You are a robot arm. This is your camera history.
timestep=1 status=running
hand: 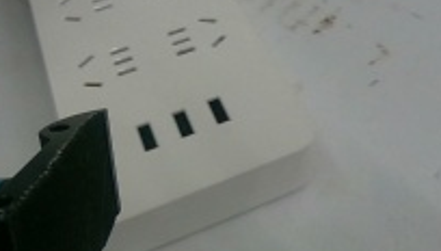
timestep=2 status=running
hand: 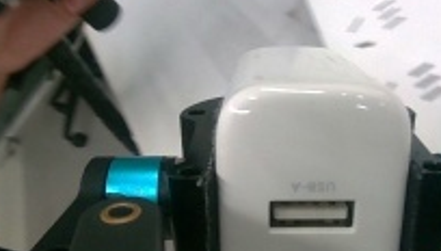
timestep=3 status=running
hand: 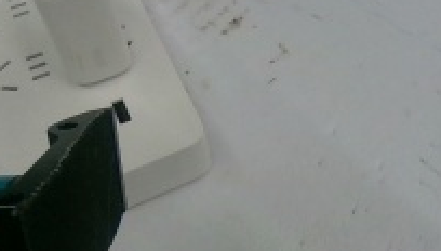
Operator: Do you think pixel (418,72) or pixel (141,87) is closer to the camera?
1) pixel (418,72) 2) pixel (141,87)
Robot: 2
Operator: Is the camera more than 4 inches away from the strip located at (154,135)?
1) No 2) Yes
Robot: 2
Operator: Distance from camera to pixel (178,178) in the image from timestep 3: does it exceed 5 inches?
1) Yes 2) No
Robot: 1
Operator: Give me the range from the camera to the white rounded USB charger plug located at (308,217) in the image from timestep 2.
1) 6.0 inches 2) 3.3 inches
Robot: 2
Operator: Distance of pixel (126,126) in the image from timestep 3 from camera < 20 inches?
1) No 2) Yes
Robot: 2
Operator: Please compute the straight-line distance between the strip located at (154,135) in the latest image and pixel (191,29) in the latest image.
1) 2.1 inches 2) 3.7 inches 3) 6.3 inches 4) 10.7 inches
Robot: 2
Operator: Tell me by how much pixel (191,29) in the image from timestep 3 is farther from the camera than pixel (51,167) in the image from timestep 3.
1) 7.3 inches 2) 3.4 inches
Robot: 1
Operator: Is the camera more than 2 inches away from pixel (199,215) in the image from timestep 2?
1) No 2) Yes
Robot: 2
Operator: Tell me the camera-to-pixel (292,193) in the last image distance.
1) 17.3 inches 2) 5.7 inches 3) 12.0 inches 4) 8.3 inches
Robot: 4
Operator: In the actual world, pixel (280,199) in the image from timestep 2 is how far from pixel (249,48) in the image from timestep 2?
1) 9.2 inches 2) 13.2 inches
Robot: 1
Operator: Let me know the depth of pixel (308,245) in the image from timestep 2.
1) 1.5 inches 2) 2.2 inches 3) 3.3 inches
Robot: 3
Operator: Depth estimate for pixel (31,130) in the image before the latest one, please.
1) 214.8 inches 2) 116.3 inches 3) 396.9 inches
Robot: 2
